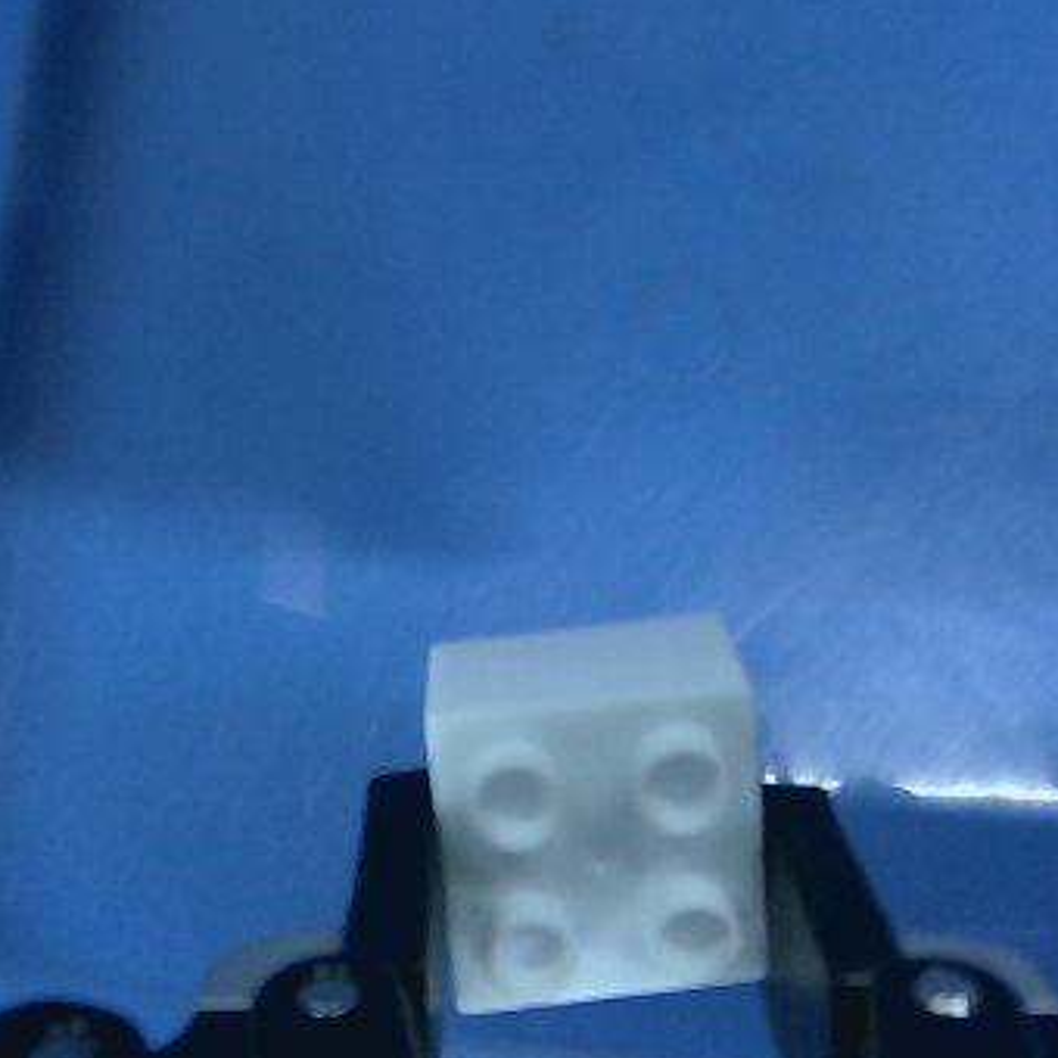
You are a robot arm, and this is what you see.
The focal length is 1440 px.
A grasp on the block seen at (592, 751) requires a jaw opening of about 3 cm.
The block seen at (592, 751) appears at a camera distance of 14 cm.
